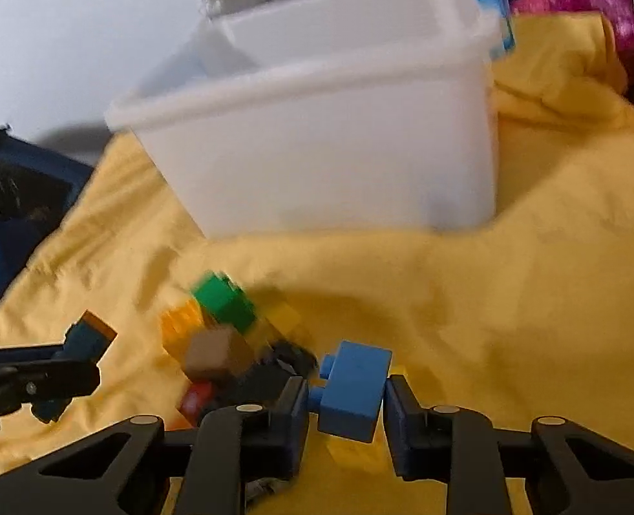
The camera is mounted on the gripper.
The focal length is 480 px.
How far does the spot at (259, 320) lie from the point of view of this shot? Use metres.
About 0.299 m.
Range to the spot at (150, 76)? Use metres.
About 0.351 m.
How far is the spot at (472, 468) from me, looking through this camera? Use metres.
About 0.070 m.
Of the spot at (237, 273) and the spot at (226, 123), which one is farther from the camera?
The spot at (237, 273).
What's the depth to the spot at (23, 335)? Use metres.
About 0.371 m.
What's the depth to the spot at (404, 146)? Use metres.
About 0.271 m.
